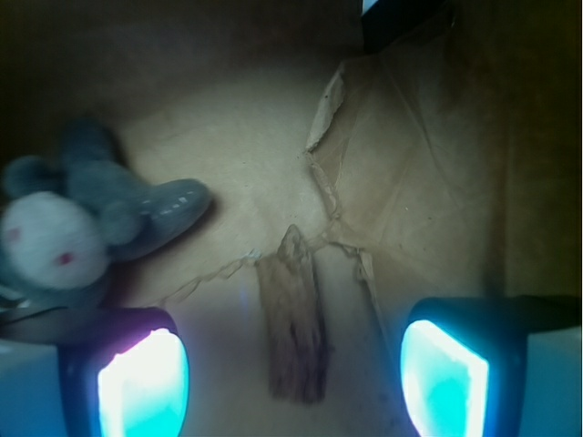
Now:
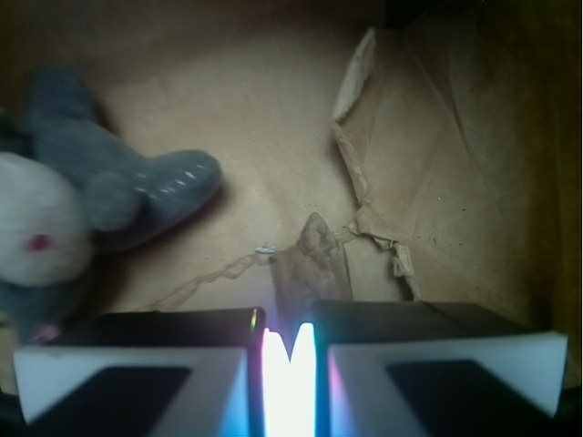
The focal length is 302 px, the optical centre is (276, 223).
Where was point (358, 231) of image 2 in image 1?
[329, 240]
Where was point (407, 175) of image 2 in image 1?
[376, 189]
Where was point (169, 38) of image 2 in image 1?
[169, 77]
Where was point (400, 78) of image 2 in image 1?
[373, 101]
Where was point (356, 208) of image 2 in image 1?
[329, 219]
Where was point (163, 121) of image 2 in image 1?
[167, 148]
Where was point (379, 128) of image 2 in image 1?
[351, 149]
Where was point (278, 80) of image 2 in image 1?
[264, 107]
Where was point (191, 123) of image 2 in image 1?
[191, 148]
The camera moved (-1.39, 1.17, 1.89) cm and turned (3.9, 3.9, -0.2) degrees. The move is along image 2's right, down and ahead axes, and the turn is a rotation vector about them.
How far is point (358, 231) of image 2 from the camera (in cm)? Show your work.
In image 1: (329, 240)
Lens distortion: small
With the camera's turn undone = (329, 240) rotated by (-3.9, -3.9, 0.2) degrees = (308, 261)
Disparity in x = 308 - 358 = -50 px
Pixels from centre = 308 - 276 = 32 px
Depth = (focal length × move right - pixels from centre × move ahead) / disparity = (302 × (-1.39) - 32 × 1.89) / (-50) = (-419.78 - 60.48) / (-50) = -480.26 / (-50) = 9.6 cm
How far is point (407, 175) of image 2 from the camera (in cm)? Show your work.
In image 1: (376, 189)
Lens distortion: small
With the camera's turn undone = (376, 189) rotated by (-3.9, -3.9, 0.2) degrees = (353, 210)
Disparity in x = 353 - 407 = -54 px
Pixels from centre = 353 - 276 = 77 px
Depth = (focal length × move right - pixels from centre × move ahead) / disparity = (302 × (-1.39) - 77 × 1.89) / (-54) = (-419.78 - 145.53) / (-54) = -565.31 / (-54) = 10.5 cm
